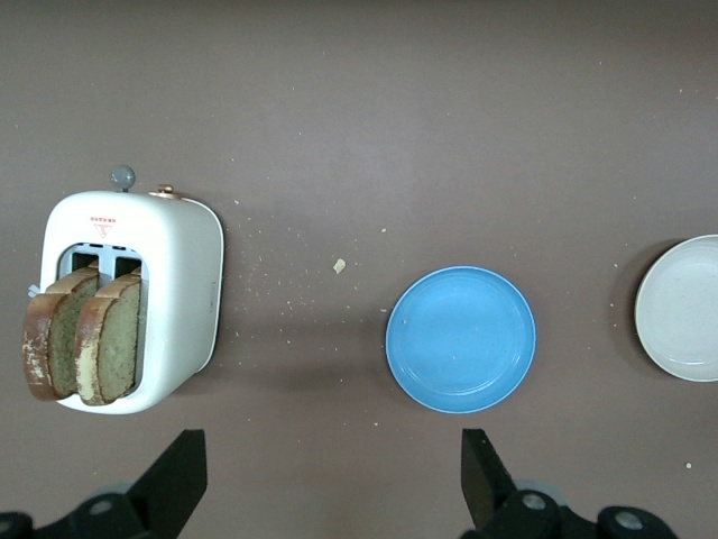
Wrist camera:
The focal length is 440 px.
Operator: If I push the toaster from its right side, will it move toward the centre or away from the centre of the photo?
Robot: away from the centre
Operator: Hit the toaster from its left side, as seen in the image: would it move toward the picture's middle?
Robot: yes
